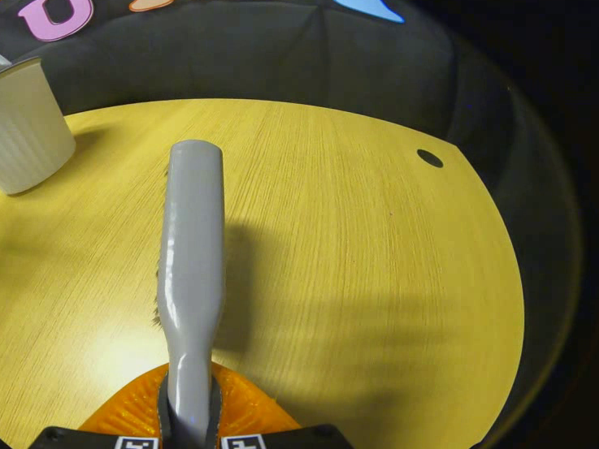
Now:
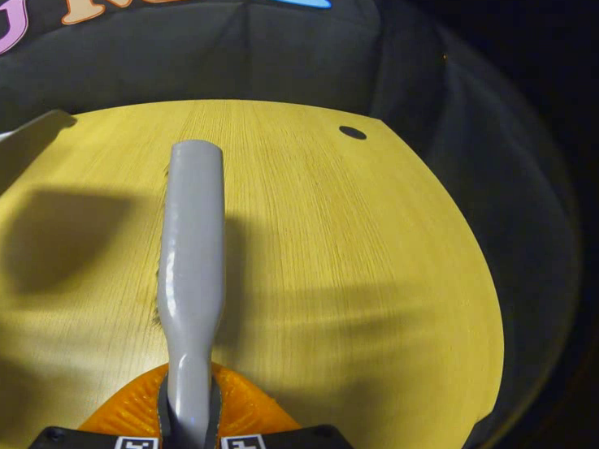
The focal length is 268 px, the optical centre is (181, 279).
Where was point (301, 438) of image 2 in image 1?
on the gripper
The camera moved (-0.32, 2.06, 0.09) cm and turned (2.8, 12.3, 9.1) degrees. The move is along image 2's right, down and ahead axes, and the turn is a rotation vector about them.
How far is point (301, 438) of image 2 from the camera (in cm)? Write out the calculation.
In image 1: it moves with the camera, so can't triangulate
Estimated depth ≈ 6.3 cm
